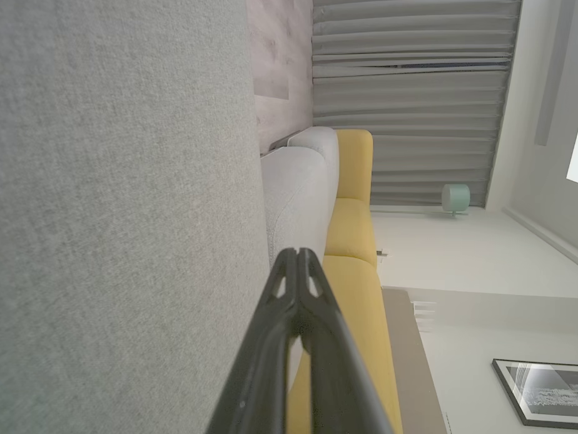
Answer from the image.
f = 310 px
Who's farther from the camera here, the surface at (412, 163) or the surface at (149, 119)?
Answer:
surface at (412, 163)
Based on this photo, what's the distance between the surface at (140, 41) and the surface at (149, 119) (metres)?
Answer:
0.04
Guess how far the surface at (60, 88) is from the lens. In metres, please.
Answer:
0.11
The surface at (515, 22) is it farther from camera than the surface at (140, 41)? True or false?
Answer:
True.
